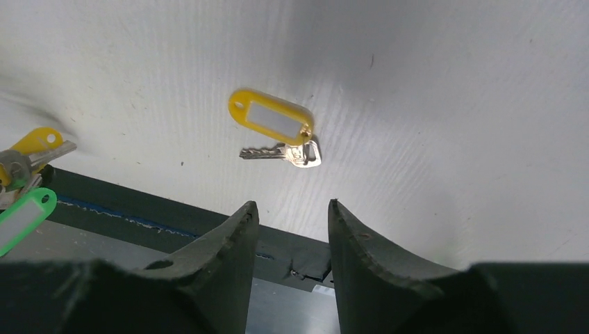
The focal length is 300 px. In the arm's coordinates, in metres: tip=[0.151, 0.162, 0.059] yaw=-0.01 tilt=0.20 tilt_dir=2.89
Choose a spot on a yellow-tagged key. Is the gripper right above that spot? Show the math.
Yellow-tagged key: pixel (267, 114)
Where the gripper would land: (306, 149)
Offset right in the image: about -0.022 m
Offset up in the image: about 0.023 m
Image right, in the arm's axes = (cos(yaw), sin(yaw)) = (cos(-0.01), sin(-0.01)) = (1.000, -0.010)
Image up, in the arm's axes = (-sin(yaw), cos(yaw)) = (0.010, 1.000)
Move = offset right * image right + offset up * image up = -0.022 * (1.000, -0.010) + 0.023 * (0.010, 1.000) = (-0.022, 0.023) m
Goal = tip + move = (0.151, 0.162) + (-0.022, 0.023) = (0.129, 0.185) m
Distance to move = sqrt((-0.022)^2 + 0.023^2) = 0.032 m
Lined up (within 0.02 m)? 0.032 >= 0.02, so no
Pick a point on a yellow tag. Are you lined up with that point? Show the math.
Yellow tag: pixel (44, 138)
Where the gripper would land: (306, 149)
Offset right in the image: about -0.177 m
Offset up in the image: about -0.012 m, after correcting for the viewing angle (in raw pixels, the point is above the landing spot)
Image right, in the arm's axes = (cos(yaw), sin(yaw)) = (cos(-0.01), sin(-0.01)) = (1.000, -0.010)
Image up, in the arm's axes = (-sin(yaw), cos(yaw)) = (0.010, 1.000)
Move = offset right * image right + offset up * image up = -0.177 * (1.000, -0.010) + (-0.012) * (0.010, 1.000) = (-0.177, -0.010) m
Goal = tip + move = (0.151, 0.162) + (-0.177, -0.010) = (-0.026, 0.152) m
Distance to move = sqrt((-0.177)^2 + (-0.010)^2) = 0.177 m
Lined up (within 0.02 m)? 0.177 >= 0.02, so no
